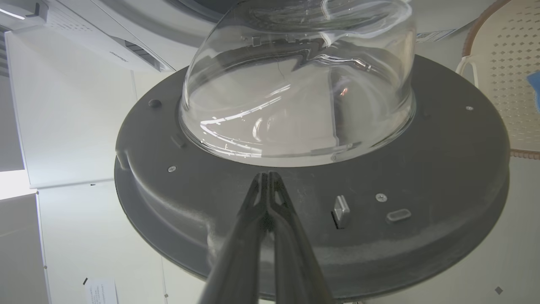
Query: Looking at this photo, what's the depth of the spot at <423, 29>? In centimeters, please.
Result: 43.3 cm.
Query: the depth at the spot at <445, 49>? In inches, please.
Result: 21.2 in.
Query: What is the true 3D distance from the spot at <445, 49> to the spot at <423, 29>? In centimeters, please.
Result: 17.4 cm.
